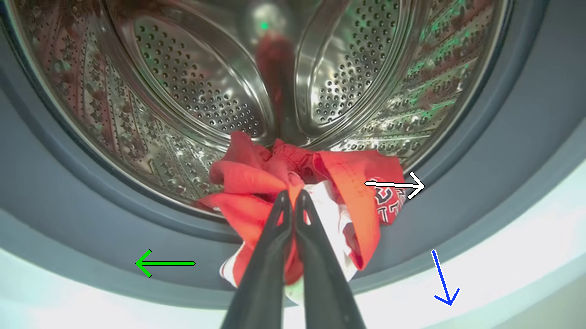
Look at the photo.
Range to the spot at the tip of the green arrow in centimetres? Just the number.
15.5
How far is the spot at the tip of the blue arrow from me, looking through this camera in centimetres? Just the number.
17.5
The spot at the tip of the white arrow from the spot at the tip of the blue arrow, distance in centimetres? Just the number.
10.2
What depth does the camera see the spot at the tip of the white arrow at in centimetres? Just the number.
17.3
